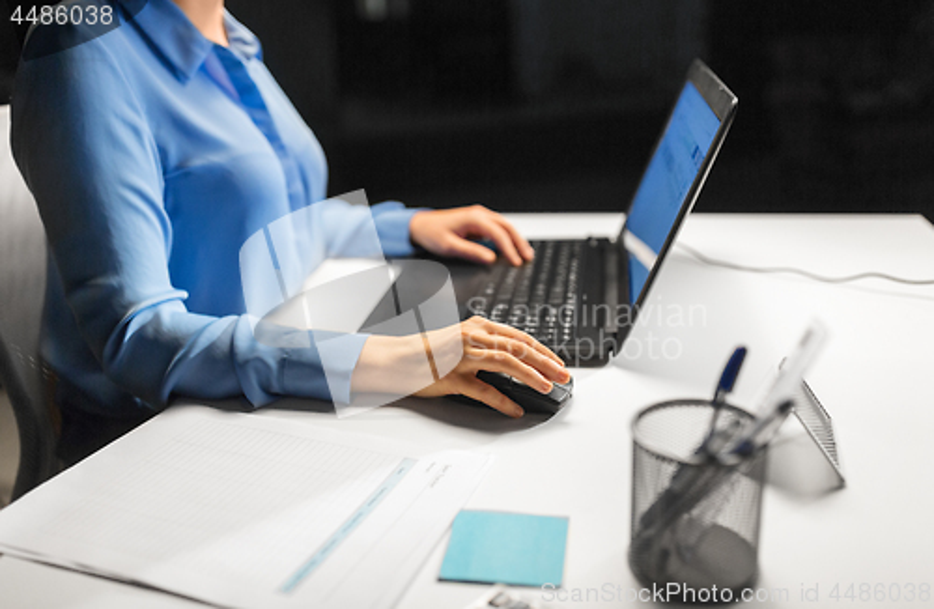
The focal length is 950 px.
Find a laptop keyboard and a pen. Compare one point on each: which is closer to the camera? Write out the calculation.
Laptop keyboard: at (537, 292), depth ≈ 103.1 cm
Pen: at (781, 393), depth ≈ 53.5 cm
Comparison: 53.5 < 103.1
Answer: pen
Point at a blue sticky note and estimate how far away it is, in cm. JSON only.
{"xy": [507, 548], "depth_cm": 63.3}
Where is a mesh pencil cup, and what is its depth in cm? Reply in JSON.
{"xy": [693, 505], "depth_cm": 56.7}
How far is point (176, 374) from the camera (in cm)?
81.4
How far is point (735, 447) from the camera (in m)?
0.549
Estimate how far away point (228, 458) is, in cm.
73.0
